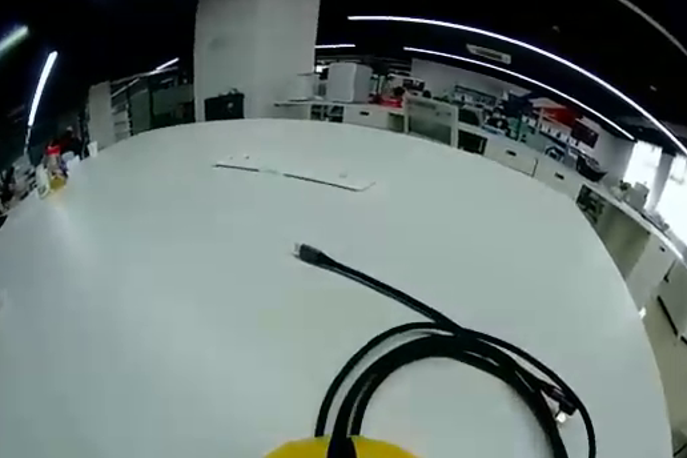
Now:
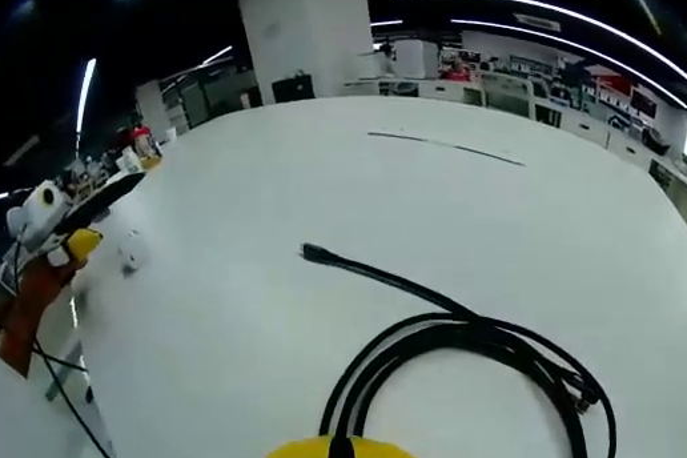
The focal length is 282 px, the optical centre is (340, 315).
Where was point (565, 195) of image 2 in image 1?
[394, 224]
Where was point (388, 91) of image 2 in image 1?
[319, 114]
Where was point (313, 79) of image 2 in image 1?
[246, 98]
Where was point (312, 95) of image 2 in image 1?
[241, 114]
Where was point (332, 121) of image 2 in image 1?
[202, 150]
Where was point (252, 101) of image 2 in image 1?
[185, 116]
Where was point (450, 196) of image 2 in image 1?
[211, 244]
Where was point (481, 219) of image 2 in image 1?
[219, 274]
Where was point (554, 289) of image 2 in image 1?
[248, 379]
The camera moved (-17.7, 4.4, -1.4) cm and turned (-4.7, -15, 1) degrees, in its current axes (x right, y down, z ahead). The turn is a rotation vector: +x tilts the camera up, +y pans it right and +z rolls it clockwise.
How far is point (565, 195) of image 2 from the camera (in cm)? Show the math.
Match in image 1: (394, 224)
Lens distortion: too large to triangulate
Depth ≈ 26.0 cm
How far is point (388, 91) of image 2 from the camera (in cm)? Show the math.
Match in image 1: (319, 114)
Lens distortion: too large to triangulate
Depth ≈ 252.8 cm
